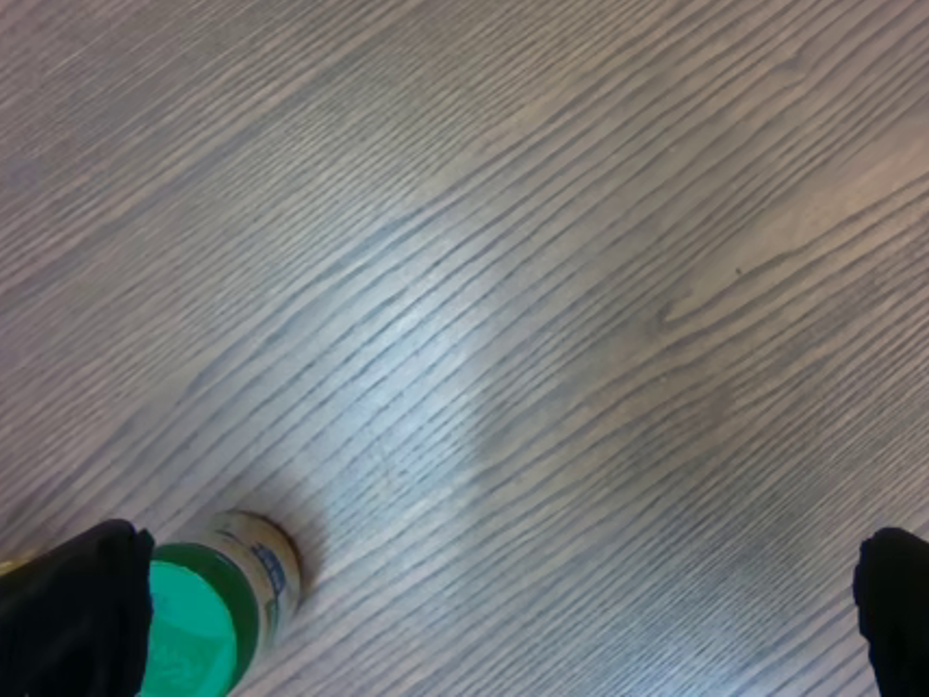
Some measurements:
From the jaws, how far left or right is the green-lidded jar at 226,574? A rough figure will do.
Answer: Something like 5 in to the left.
